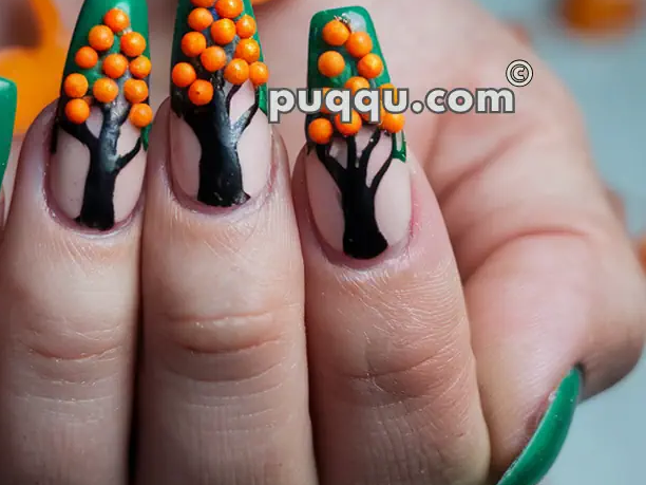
Along the camera's viewing axis, the green painted nail located at (103, 113) is 0.17 meters out.
Seen from the camera, the coffin-shaped nail located at (354, 137) lies at a depth of 0.17 meters.
The 3D distance between the green painted nail located at (103, 113) and the coffin-shaped nail located at (354, 137) comes to 0.02 meters.
The true length of the coffin-shaped nail located at (354, 137), not its pixel size, is 0.02 meters.
